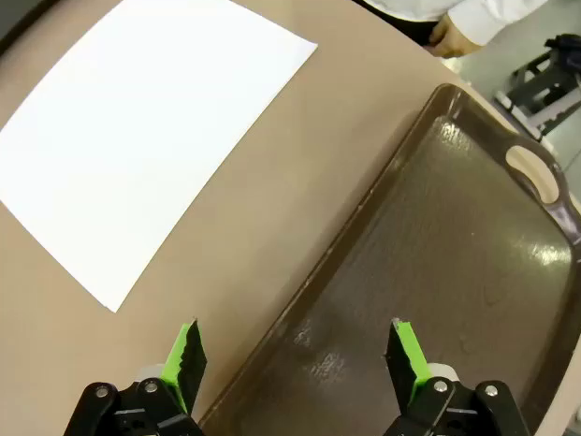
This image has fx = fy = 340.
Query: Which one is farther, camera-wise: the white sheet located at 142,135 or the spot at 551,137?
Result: The spot at 551,137.
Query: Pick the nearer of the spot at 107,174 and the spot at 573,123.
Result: The spot at 107,174.
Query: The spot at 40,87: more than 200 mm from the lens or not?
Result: Yes.
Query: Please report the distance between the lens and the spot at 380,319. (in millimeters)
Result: 249 mm.
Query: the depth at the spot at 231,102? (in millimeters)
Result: 276 mm.
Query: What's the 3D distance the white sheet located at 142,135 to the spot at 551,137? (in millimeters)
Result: 1855 mm.
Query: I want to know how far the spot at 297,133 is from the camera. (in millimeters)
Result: 278 mm.
